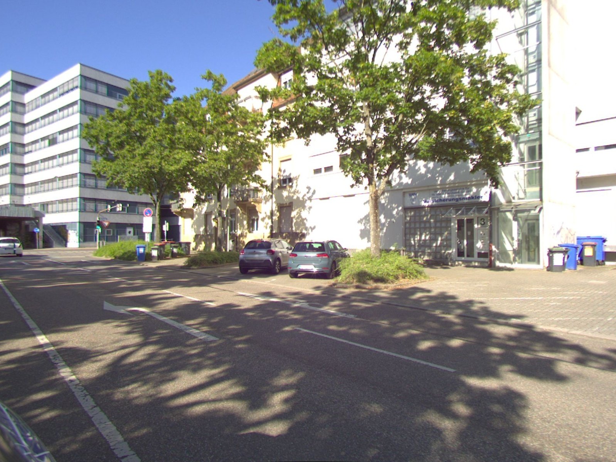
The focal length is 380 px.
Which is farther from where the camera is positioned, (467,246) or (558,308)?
(467,246)

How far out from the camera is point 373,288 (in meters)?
11.9

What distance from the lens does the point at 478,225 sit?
17763 mm

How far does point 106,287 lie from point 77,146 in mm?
59308

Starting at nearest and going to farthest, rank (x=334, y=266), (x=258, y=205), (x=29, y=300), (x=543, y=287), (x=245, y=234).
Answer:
(x=29, y=300)
(x=543, y=287)
(x=334, y=266)
(x=258, y=205)
(x=245, y=234)

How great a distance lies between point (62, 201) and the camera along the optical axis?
6417cm

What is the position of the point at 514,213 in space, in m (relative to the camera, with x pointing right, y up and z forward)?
(8.91, 0.71, 16.40)

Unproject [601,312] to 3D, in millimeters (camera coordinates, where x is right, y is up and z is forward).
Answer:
(6213, -1670, 8022)

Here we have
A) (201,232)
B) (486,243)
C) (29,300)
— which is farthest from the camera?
(201,232)

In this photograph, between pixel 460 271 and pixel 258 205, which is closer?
pixel 460 271

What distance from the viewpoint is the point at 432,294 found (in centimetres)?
1062

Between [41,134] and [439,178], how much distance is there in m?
75.7

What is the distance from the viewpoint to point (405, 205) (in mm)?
20756

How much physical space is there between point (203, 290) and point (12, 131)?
3242 inches

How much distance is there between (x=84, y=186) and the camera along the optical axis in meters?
61.5

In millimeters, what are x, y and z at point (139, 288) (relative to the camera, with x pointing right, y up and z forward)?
(-5181, -1716, 11901)

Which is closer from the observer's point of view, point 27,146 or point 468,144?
point 468,144

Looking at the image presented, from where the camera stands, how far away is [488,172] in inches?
676

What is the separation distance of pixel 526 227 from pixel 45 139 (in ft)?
257

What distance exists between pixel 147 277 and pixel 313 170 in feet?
45.0

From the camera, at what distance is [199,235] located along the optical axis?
38970 millimetres

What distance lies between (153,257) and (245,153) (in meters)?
9.71

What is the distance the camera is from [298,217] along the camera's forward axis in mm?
27280
